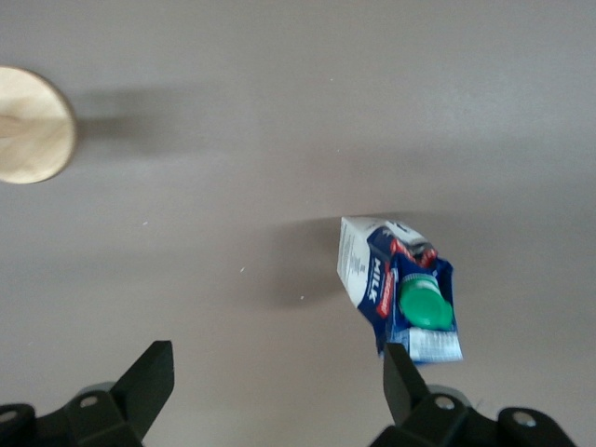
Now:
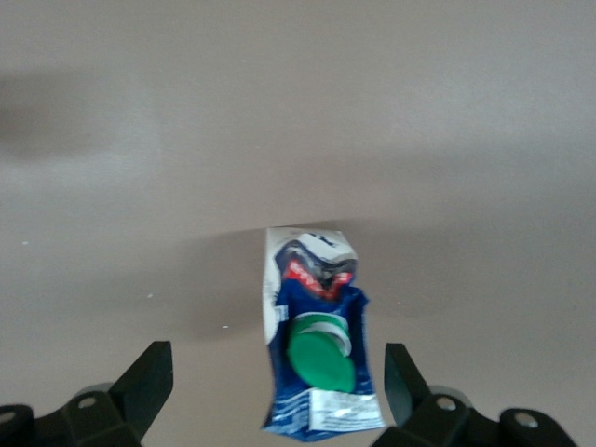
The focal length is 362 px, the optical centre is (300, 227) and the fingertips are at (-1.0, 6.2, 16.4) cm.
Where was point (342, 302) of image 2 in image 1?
[435, 268]
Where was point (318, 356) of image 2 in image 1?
[423, 303]
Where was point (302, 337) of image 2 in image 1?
[412, 289]
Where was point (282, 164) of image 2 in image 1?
[358, 163]
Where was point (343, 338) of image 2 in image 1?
[438, 294]
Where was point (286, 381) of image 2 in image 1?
[396, 321]
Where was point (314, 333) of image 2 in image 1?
[421, 287]
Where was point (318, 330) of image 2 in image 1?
[423, 285]
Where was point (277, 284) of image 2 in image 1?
[366, 259]
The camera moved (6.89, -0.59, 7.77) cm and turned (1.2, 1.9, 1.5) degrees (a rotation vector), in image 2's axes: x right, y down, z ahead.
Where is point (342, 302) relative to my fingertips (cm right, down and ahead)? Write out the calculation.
Same point in image 1: (435, 268)
Lens distortion: small
With the camera's turn undone = (435, 268) rotated by (-1.2, -1.9, -1.5) degrees = (423, 272)
Parallax in x = 423 - 342 = 81 px
Pixels from centre = 423 - 300 = 123 px
Depth = (focal length * move right - pixels from centre * move ahead) / parallax = (362 * 6.89 - 123 * 7.77) / 81 = (2494.18 - 955.71) / 81 = 1538.47 / 81 = 19.0 cm
Right of the camera = (x - centre x) * depth / focal length = (342 - 300) * 19.0 / 362 = 2.2 cm
Down from the camera = (y - centre y) * depth / focal length = (302 - 227) * 19.0 / 362 = 3.9 cm
Offset = (right, down, depth) - fingertips = (2.2, 3.9, 19.0) - (-1.0, 6.2, 16.4) = (3.2, -2.3, 2.6) cm
Is that point where the fingertips would close? no
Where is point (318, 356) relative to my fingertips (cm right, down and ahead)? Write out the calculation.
Same point in image 1: (423, 303)
Lens distortion: small
With the camera's turn undone = (423, 303) rotated by (-1.2, -1.9, -1.5) degrees = (412, 307)
Parallax in x = 412 - 318 = 94 px
Pixels from centre = 412 - 300 = 112 px
Depth = (focal length * move right - pixels from centre * move ahead) / parallax = (362 * 6.89 - 112 * 7.77) / 94 = (2494.18 - 870.24) / 94 = 1623.94 / 94 = 17.3 cm
Right of the camera = (x - centre x) * depth / focal length = (318 - 300) * 17.3 / 362 = 0.9 cm
Down from the camera = (y - centre y) * depth / focal length = (356 - 227) * 17.3 / 362 = 6.2 cm
Offset = (right, down, depth) - fingertips = (0.9, 6.2, 17.3) - (-1.0, 6.2, 16.4) = (1.9, 0.0, 0.9) cm
Is that point where the fingertips would close? maybe
